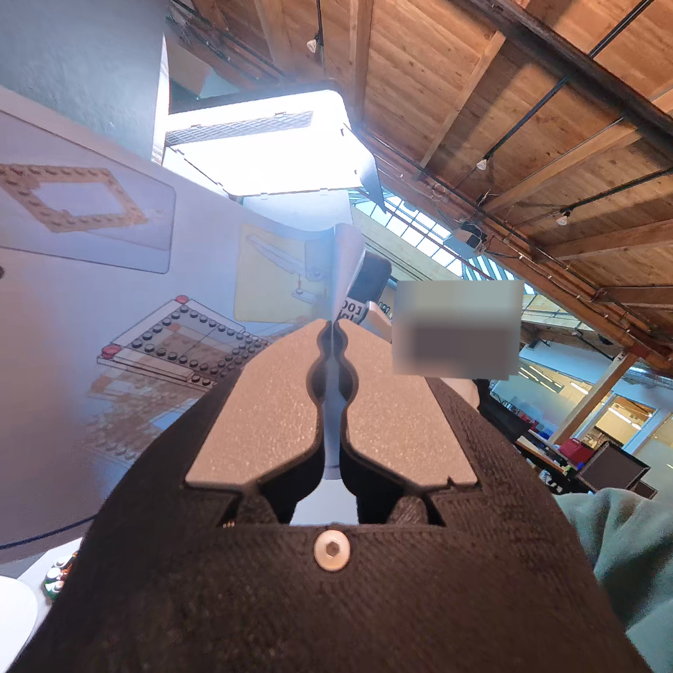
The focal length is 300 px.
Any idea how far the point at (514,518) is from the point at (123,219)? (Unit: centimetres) 12.5
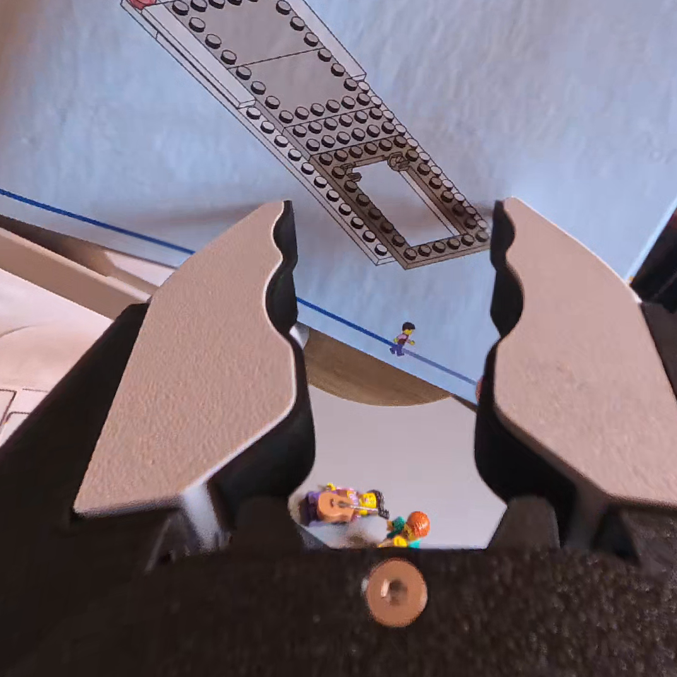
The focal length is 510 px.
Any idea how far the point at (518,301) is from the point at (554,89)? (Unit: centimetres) 6.0
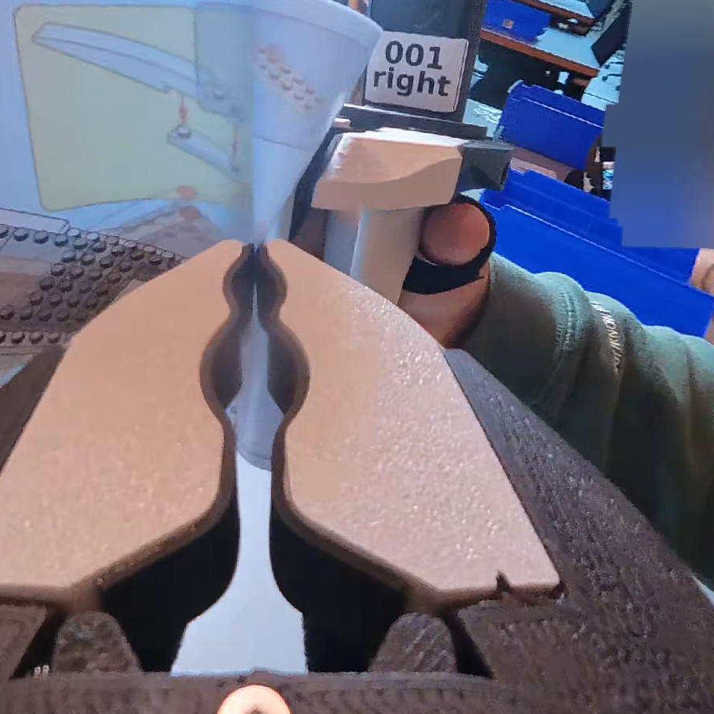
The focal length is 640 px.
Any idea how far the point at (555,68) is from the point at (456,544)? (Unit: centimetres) 320.4
